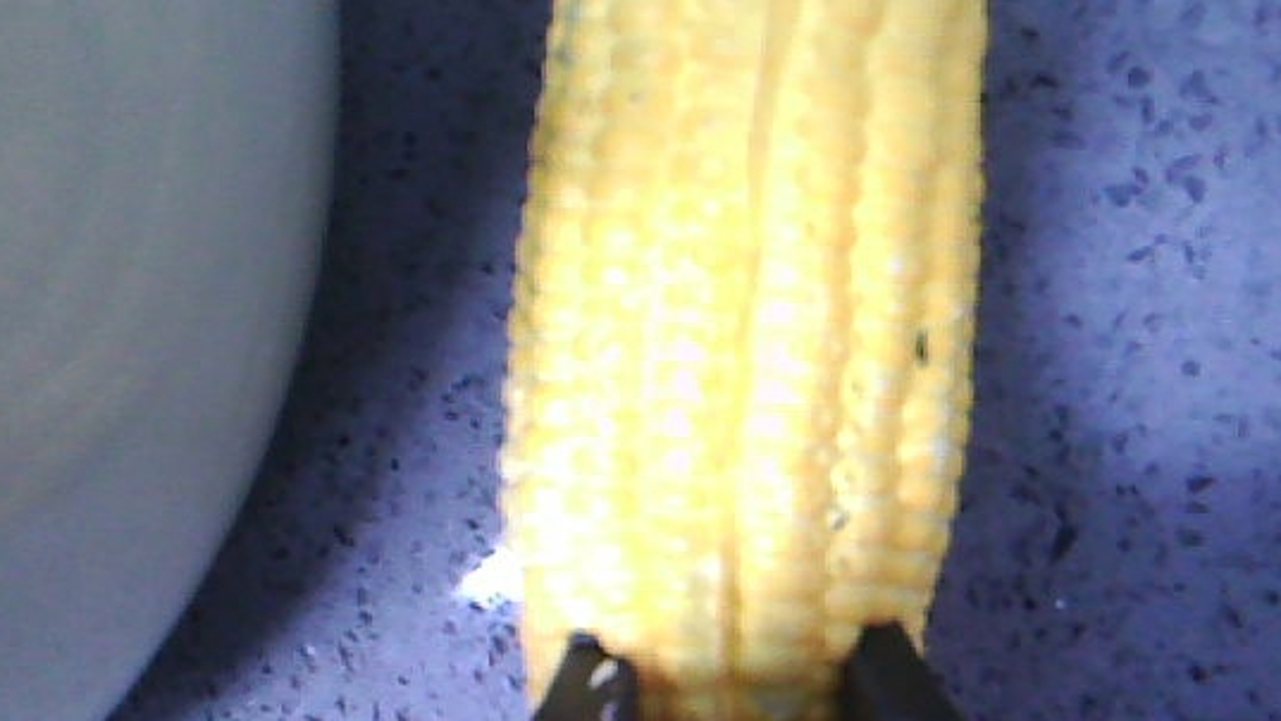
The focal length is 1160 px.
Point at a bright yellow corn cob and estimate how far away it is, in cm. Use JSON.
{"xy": [740, 323], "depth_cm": 10.2}
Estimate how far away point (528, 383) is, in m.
0.112
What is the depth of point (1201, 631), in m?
0.142
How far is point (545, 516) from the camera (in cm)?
10.9
